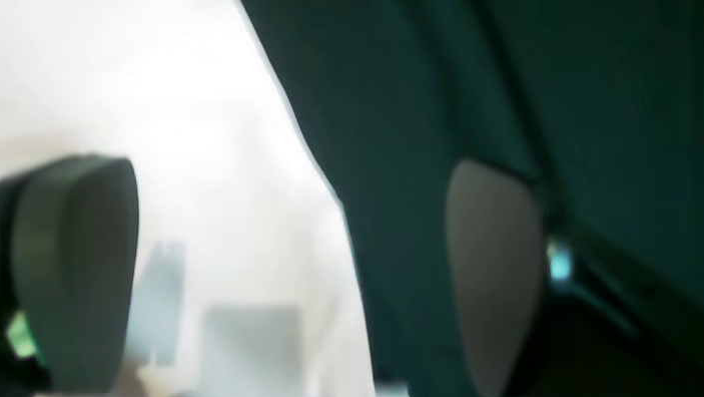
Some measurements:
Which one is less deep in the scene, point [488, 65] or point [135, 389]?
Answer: point [135, 389]
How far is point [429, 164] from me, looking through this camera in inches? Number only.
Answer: 9.6
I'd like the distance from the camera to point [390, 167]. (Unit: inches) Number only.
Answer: 9.5
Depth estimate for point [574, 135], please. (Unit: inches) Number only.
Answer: 10.3
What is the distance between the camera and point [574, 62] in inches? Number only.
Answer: 10.3
